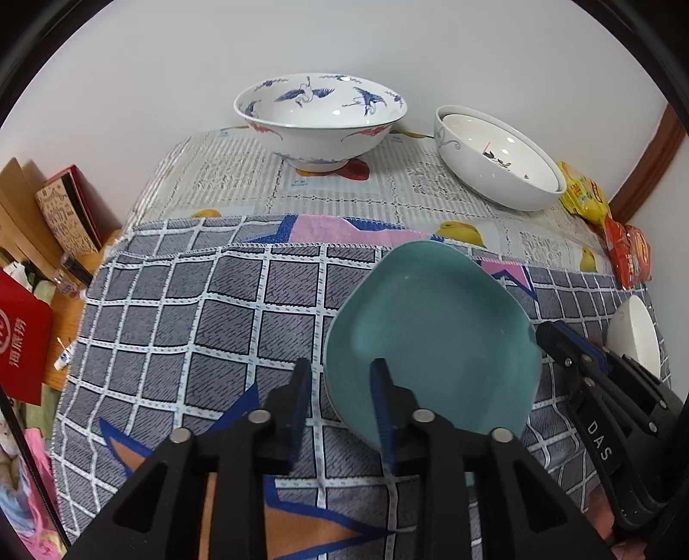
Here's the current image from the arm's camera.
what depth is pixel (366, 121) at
0.276 meters
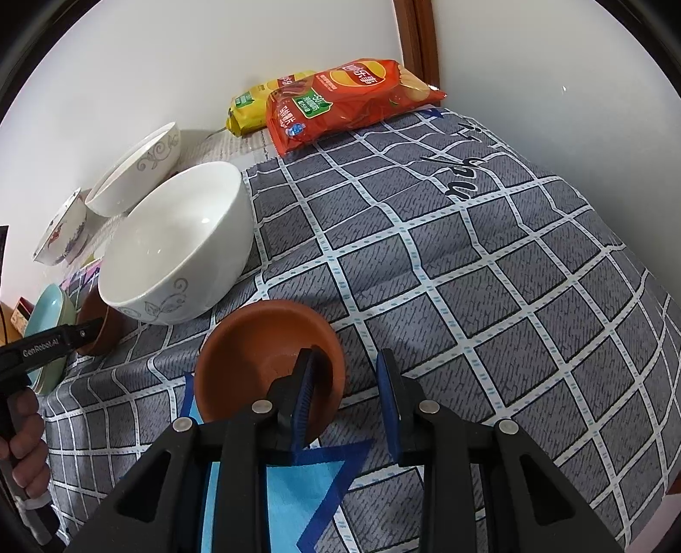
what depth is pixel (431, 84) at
0.409 meters
